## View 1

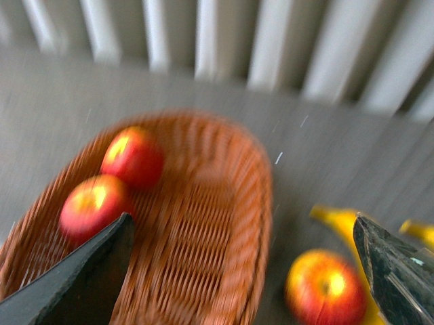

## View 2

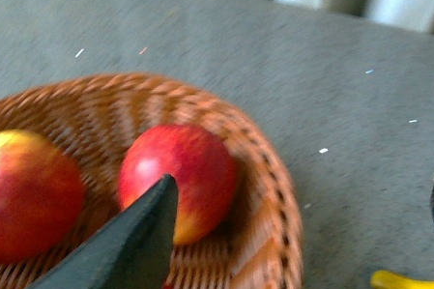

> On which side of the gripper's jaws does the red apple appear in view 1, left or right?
left
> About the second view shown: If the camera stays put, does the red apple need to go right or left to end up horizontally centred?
right
